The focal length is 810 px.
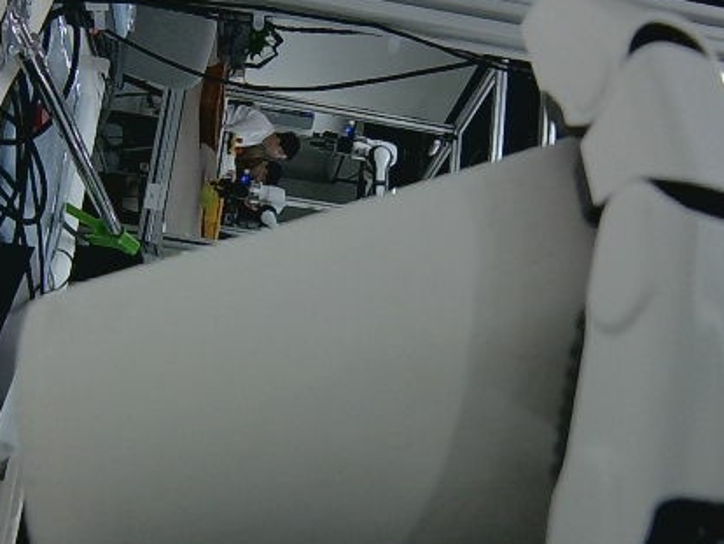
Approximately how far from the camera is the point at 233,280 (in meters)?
0.11

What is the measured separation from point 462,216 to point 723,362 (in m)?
0.04

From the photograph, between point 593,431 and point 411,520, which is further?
point 411,520

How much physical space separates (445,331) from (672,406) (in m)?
0.03

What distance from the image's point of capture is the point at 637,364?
0.08m

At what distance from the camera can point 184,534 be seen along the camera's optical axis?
106mm

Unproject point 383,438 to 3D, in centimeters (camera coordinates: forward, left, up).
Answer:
(10.2, -0.3, -2.1)

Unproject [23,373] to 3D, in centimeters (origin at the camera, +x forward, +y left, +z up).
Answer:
(11.4, 4.9, -1.5)

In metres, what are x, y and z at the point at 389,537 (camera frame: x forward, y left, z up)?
(0.104, -0.004, -0.035)

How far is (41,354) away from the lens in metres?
0.11

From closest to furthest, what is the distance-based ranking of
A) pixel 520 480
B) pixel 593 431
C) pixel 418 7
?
pixel 593 431, pixel 520 480, pixel 418 7

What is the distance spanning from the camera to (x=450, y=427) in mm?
101

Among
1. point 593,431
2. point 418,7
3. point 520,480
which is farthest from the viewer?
point 418,7

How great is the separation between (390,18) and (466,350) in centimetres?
57.6

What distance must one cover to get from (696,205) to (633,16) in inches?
1.22

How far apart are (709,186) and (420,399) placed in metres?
0.04

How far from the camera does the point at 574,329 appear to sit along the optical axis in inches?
3.90

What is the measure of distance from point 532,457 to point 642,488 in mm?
27

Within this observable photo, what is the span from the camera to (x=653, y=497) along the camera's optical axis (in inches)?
2.92

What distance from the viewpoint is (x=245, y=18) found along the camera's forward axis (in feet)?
2.18

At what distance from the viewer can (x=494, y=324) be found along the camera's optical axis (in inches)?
4.00

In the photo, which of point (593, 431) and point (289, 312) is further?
point (289, 312)

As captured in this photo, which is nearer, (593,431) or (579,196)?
(593,431)
